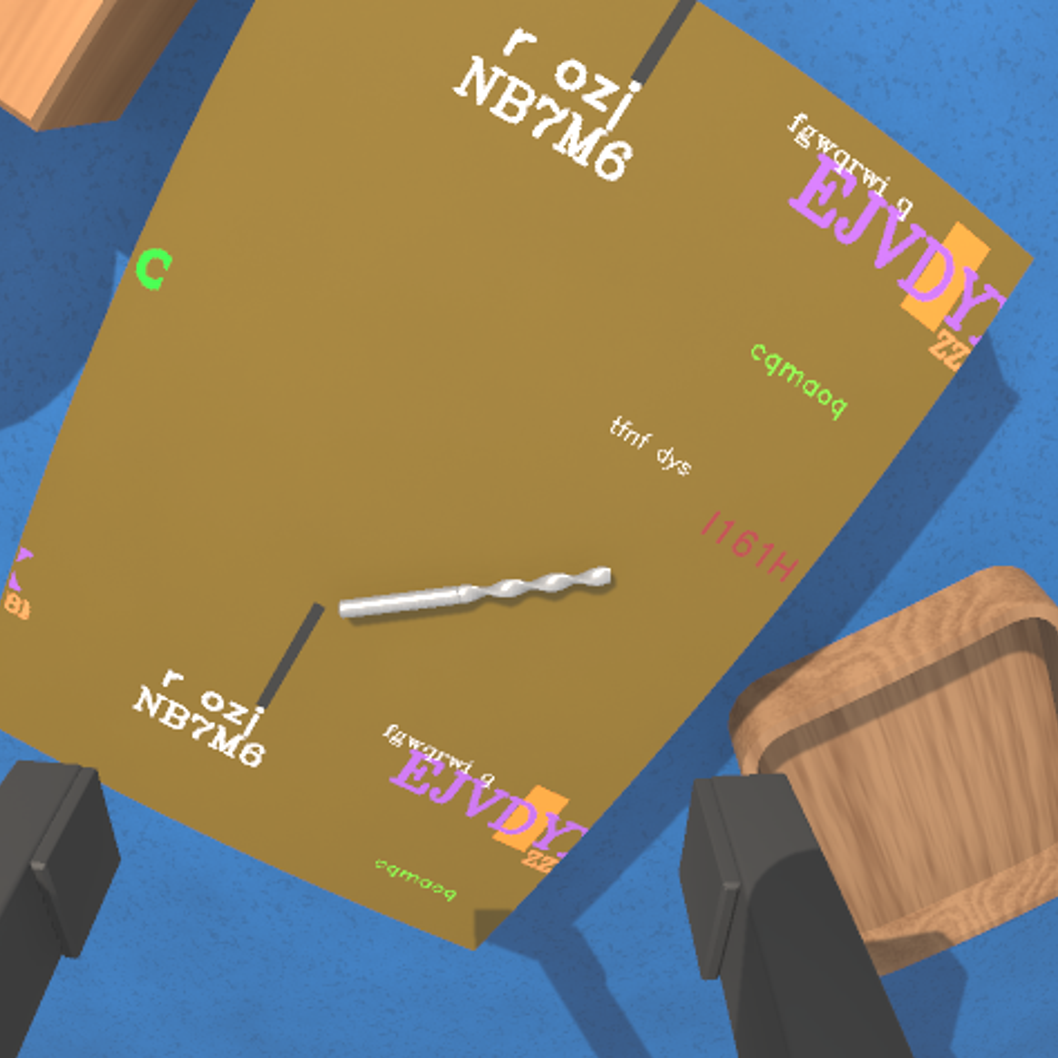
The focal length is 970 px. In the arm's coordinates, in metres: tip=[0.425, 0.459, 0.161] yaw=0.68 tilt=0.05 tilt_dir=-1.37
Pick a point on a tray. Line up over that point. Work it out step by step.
Tray: at (938, 761)
Going straight down, the gripper lands at: (439, 505)
Gap right in the image ~ 0.128 m
Gap up in the image ~ -0.085 m
Image right, in the arm's axes = (cos(yaw), sin(yaw)) = (cos(0.68), sin(0.68)) = (0.778, 0.629)
Image up, in the arm's axes = (-sin(yaw), cos(yaw)) = (-0.629, 0.778)
Move = gap right * image right + gap up * image up = 0.128 * (0.778, 0.629) + (-0.085) * (-0.629, 0.778) = (0.153, 0.014) m
Target = tip + move = (0.425, 0.459) + (0.153, 0.014) = (0.578, 0.473) m
Length of the move = sqrt(0.153**2 + 0.014**2) = 0.154 m
Lined up before the move (within 0.02 m)? 0.154 >= 0.02, so no
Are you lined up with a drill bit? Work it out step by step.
Drill bit: at (466, 593)
Going straight down, the gripper lands at: (439, 505)
Gap right in the image ~ 0.005 m
Gap up in the image ~ -0.017 m
Image right, in the arm's axes = (cos(yaw), sin(yaw)) = (cos(0.68), sin(0.68)) = (0.778, 0.629)
Image up, in the arm's axes = (-sin(yaw), cos(yaw)) = (-0.629, 0.778)
Move = gap right * image right + gap up * image up = 0.005 * (0.778, 0.629) + (-0.017) * (-0.629, 0.778) = (0.015, -0.010) m
Target = tip + move = (0.425, 0.459) + (0.015, -0.010) = (0.440, 0.449) m
Length of the move = sqrt(0.015**2 + (-0.010)**2) = 0.018 m
Lined up (within 0.02 m)? 0.018 < 0.02, so yes
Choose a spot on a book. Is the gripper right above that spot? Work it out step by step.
Book: at (470, 408)
Going straight down, the gripper lands at: (439, 505)
Gap right in the image ~ 0.005 m
Gap up in the image ~ 0.019 m
Image right, in the arm's axes = (cos(yaw), sin(yaw)) = (cos(0.68), sin(0.68)) = (0.778, 0.629)
Image up, in the arm's axes = (-sin(yaw), cos(yaw)) = (-0.629, 0.778)
Move = gap right * image right + gap up * image up = 0.005 * (0.778, 0.629) + 0.019 * (-0.629, 0.778) = (-0.008, 0.018) m
Target = tip + move = (0.425, 0.459) + (-0.008, 0.018) = (0.417, 0.477) m
Length of the move = sqrt((-0.008)**2 + 0.018**2) = 0.01970 m
Lined up (within 0.02 m)? 0.01970 < 0.02, so yes
